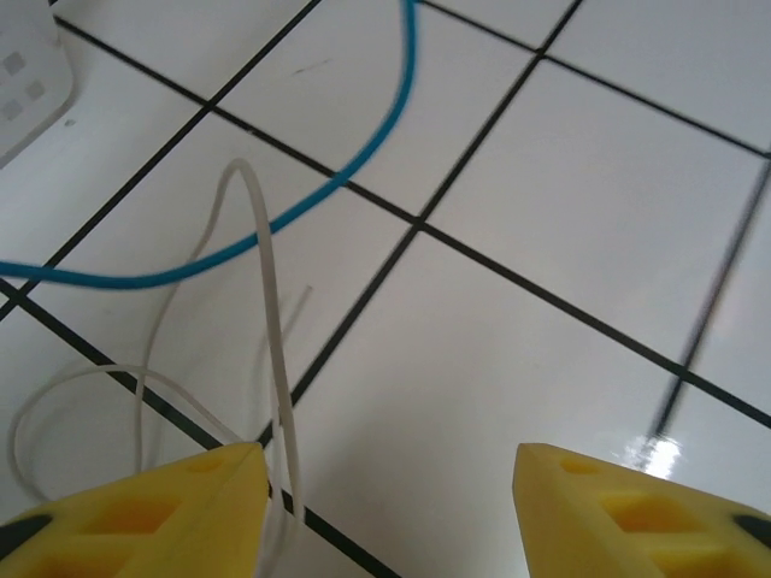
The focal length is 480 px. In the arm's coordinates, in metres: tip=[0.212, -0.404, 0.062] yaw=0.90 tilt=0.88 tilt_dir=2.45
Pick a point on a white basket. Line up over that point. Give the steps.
White basket: at (36, 72)
Where the gripper would land: (384, 477)
Error right in the picture ≈ -0.121 m
Error up in the picture ≈ 0.129 m
Picture right, in the arm's axes = (cos(yaw), sin(yaw)) = (cos(0.90), sin(0.90)) = (0.622, 0.783)
Picture up, in the arm's axes = (-sin(yaw), cos(yaw)) = (-0.783, 0.622)
Move = error right × picture right + error up × picture up = -0.121 × (0.622, 0.783) + 0.129 × (-0.783, 0.622) = (-0.176, -0.015) m
New position = tip + move = (0.212, -0.404) + (-0.176, -0.015) = (0.036, -0.419) m
Length of the move = √((-0.176)² + (-0.015)²) = 0.177 m
Already lined up (within 0.02 m)? 0.177 ≥ 0.02, so no
